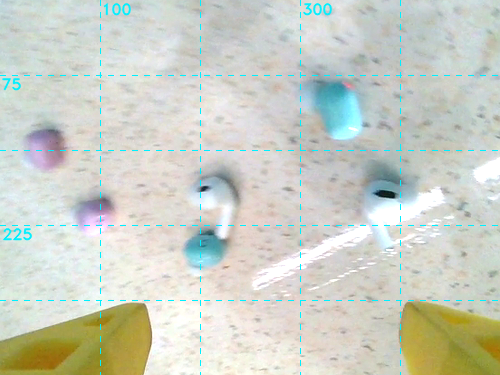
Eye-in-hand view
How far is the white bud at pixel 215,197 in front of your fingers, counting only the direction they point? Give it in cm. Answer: 7
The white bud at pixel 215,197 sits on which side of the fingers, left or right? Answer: left
